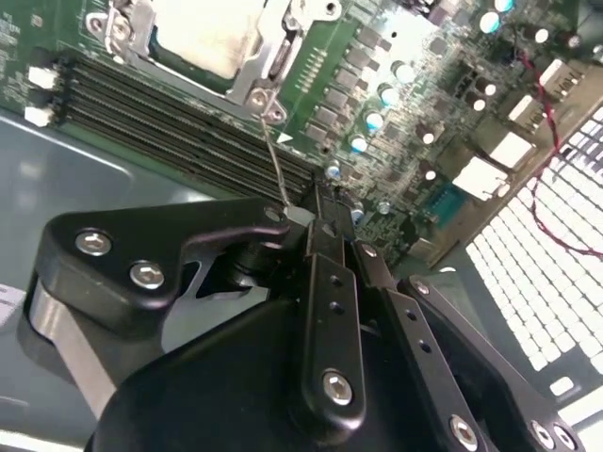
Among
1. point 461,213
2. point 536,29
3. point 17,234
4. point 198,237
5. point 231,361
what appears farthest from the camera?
point 17,234

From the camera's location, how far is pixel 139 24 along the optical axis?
0.548 feet

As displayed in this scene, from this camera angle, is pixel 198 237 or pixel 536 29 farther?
pixel 536 29

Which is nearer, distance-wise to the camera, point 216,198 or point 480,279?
point 480,279

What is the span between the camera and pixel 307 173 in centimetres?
21.3

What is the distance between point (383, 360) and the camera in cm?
8.3

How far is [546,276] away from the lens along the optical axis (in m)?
0.150

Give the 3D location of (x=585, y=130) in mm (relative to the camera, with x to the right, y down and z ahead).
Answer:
(123, -40, 158)

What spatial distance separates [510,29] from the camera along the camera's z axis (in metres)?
0.172

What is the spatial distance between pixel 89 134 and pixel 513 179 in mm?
223

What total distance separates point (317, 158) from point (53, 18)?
14.3cm

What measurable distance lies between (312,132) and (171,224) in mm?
124

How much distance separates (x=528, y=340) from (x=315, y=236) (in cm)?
10.0

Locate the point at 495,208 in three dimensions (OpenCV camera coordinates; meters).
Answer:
(0.099, -0.008, 0.189)

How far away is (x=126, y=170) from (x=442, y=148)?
0.176 metres

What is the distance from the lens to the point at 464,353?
0.317 feet

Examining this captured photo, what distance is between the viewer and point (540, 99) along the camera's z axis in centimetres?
17.6

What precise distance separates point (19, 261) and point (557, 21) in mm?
352

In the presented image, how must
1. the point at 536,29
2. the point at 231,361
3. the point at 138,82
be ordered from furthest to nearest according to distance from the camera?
1. the point at 138,82
2. the point at 536,29
3. the point at 231,361

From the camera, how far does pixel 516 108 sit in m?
0.179

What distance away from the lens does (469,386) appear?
0.307 feet

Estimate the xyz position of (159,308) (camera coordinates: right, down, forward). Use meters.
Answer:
(-0.025, 0.015, 0.067)

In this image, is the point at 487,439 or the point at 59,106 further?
the point at 59,106
